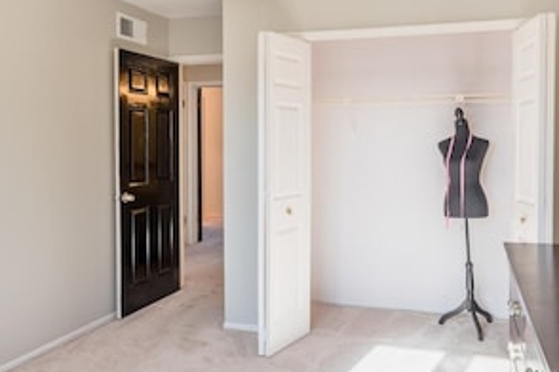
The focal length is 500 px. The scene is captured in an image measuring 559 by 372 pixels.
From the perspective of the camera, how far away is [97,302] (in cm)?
397

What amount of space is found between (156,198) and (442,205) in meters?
2.41

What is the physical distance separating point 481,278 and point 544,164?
1.48 m

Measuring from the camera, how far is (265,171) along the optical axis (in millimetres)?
3225

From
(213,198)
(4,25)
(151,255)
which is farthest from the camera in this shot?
(213,198)

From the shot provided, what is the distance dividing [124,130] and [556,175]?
122 inches

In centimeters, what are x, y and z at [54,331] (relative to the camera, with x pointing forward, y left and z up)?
(360, 149, -96)

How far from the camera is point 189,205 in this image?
7180 millimetres

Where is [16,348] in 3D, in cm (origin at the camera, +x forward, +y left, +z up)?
(332, 159, -98)

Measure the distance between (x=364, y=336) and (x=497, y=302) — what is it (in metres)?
1.11

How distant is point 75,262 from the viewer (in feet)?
12.3

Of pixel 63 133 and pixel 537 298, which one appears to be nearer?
pixel 537 298

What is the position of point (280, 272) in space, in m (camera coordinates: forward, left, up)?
(3.37, -0.02, -0.56)

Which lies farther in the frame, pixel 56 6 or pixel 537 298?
pixel 56 6

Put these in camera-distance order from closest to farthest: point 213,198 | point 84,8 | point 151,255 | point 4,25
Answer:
point 4,25, point 84,8, point 151,255, point 213,198

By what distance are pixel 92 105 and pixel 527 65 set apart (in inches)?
118

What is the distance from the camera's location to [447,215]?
3.65 m

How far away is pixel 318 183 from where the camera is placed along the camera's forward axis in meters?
4.31

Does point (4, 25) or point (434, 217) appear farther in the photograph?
point (434, 217)

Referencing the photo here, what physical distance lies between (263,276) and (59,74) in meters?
1.93

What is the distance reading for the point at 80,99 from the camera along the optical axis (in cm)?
369

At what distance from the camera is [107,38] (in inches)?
154

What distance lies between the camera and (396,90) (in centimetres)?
399
